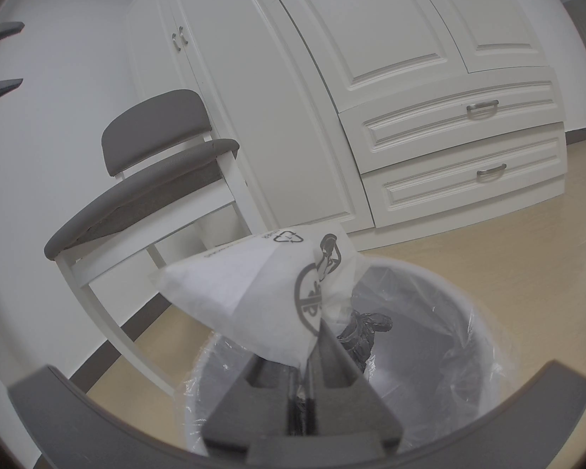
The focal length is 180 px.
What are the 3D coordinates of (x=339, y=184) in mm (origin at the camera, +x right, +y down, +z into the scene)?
(141, -151, 534)

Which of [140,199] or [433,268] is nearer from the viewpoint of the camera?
[140,199]

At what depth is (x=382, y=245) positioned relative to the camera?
0.591 m

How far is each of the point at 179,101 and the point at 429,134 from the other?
773mm

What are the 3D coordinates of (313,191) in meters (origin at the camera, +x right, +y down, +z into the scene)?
(0.066, -0.136, 0.574)

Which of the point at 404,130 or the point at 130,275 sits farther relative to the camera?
the point at 130,275

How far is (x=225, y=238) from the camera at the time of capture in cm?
82.0

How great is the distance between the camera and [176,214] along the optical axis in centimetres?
23.5

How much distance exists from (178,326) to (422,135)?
1.063 metres

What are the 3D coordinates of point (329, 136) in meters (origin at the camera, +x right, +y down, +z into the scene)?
(0.105, -0.277, 0.473)

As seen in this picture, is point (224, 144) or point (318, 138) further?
point (318, 138)

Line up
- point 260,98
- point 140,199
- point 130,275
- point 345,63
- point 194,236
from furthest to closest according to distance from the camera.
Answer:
1. point 194,236
2. point 130,275
3. point 260,98
4. point 345,63
5. point 140,199

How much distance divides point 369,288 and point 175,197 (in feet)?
0.902

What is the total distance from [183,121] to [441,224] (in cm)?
89.7

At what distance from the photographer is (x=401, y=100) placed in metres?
0.352

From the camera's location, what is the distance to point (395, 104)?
36.2 centimetres

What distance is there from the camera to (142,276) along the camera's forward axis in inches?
29.62

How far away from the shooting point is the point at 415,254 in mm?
484

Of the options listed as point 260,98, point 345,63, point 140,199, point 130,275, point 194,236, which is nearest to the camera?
point 140,199

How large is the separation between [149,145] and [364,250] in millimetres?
807

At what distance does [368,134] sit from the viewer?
1.398 ft

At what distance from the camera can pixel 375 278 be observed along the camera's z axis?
180mm

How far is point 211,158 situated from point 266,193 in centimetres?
41.5
